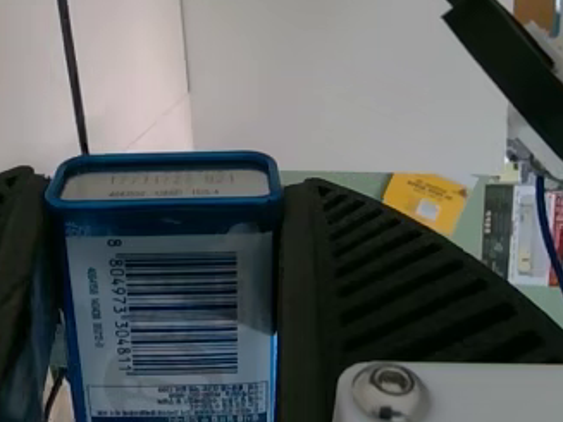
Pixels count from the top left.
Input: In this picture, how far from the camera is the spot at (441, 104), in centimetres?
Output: around 82.2 centimetres
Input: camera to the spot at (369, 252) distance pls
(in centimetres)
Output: around 10.2 centimetres
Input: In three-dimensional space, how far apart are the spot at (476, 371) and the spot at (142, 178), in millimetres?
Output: around 65 millimetres
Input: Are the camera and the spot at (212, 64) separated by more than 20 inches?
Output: yes
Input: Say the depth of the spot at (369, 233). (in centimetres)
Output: around 10.6 centimetres
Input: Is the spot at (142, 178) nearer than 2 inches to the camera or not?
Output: no
